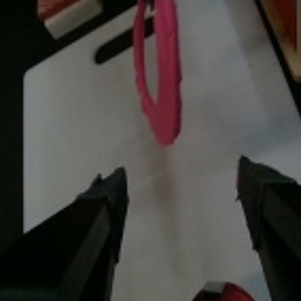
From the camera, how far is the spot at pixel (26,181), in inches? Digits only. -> 14.2
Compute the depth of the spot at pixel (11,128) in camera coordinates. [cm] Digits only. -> 40.5
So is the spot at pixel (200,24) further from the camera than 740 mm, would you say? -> nope
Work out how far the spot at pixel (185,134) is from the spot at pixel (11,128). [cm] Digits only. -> 22.4
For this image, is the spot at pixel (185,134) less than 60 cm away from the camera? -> yep
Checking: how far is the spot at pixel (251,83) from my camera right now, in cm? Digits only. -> 29.3
